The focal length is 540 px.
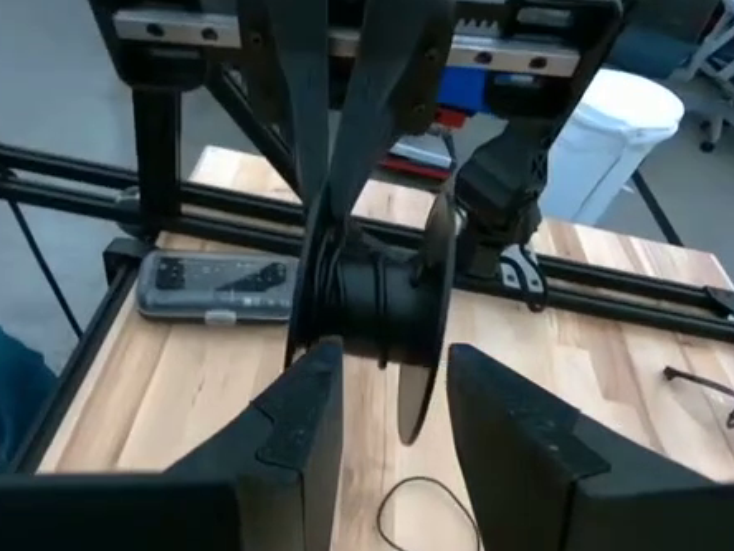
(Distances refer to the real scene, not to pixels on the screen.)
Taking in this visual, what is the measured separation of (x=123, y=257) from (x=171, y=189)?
0.09 metres

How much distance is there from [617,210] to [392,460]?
229.7cm

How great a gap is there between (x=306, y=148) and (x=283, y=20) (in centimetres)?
4.1

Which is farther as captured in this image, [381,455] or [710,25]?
[710,25]

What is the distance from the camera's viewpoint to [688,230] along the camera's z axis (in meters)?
2.44

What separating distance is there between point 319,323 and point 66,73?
2.54 metres

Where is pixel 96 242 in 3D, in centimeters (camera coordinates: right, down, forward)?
(-81.1, -9.9, 156.7)

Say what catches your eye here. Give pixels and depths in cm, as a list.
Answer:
- spool (377, 301): 14.2 cm

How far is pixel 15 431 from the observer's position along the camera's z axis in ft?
1.77

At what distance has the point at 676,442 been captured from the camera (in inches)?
21.36

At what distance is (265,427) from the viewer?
67mm

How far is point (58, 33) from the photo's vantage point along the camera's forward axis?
2.40 m

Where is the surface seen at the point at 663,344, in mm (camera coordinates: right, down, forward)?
(351, 82, 642)

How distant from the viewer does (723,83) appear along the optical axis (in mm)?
3047

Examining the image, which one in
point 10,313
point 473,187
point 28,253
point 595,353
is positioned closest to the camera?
point 473,187

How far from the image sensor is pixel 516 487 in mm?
74

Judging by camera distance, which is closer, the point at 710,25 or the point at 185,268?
the point at 185,268

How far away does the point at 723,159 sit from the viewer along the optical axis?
3.07 m
